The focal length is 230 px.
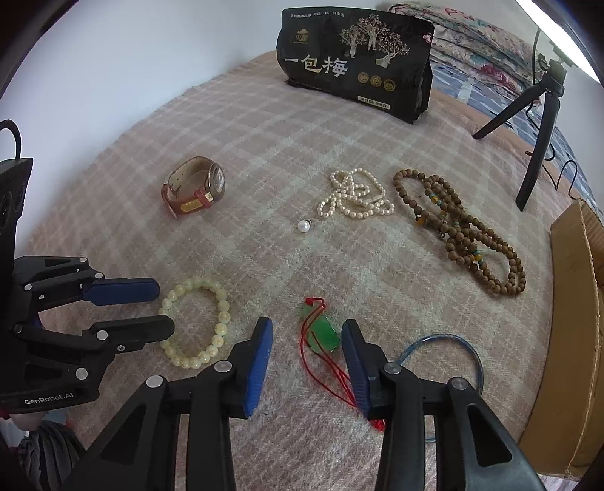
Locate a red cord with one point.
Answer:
(304, 335)

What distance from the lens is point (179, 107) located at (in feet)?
0.97

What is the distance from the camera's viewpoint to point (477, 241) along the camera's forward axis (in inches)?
5.94

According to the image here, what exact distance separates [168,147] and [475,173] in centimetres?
36.6

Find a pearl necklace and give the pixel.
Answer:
(358, 196)

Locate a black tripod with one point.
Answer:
[545, 131]

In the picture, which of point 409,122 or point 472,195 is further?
point 409,122

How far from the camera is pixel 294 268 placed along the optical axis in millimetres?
149

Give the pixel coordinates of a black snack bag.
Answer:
(355,64)

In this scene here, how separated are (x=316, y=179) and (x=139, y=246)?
166 mm

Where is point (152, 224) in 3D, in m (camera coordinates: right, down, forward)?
(-0.137, -0.034, 0.176)

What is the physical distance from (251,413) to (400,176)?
0.20m

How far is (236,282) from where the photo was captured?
14.7 centimetres

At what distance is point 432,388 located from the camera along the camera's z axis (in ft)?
0.22

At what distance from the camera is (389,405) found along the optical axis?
62mm

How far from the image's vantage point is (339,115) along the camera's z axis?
0.784 feet

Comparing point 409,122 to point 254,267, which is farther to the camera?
point 409,122

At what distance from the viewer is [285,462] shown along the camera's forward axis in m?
0.09

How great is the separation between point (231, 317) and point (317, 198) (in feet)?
0.35

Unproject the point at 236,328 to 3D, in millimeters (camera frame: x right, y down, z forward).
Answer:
(-41, 40, 133)

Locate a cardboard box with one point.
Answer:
(577, 302)

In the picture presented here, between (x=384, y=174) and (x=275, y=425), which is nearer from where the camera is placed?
(x=275, y=425)

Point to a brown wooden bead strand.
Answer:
(464,230)
